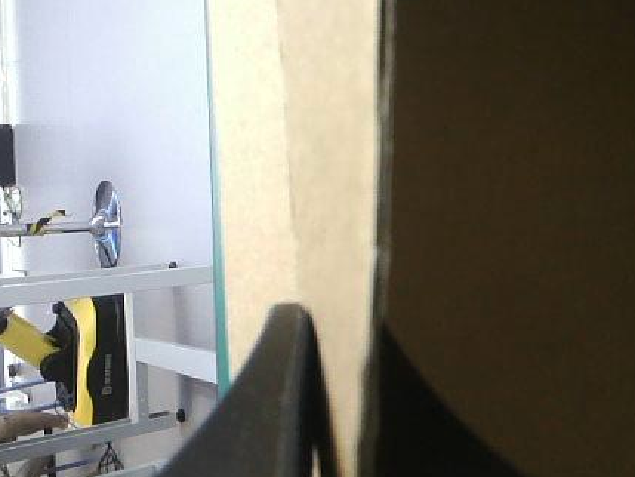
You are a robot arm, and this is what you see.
Report the point-to-point distance between pixel [237, 445] and pixel [107, 338].
A) 266 centimetres
B) 127 centimetres
A) 266 centimetres
How do pixel [392, 443] and pixel [169, 21] compare, which is closer to the camera?
A) pixel [392, 443]
B) pixel [169, 21]
A) pixel [392, 443]
Do you think pixel [237, 445] or pixel [43, 67] is closer to the camera?
A) pixel [43, 67]
B) pixel [237, 445]
B) pixel [237, 445]
Which of pixel [333, 405] and pixel [107, 338] is at the front, depth-wise?
A) pixel [333, 405]
B) pixel [107, 338]
A) pixel [333, 405]
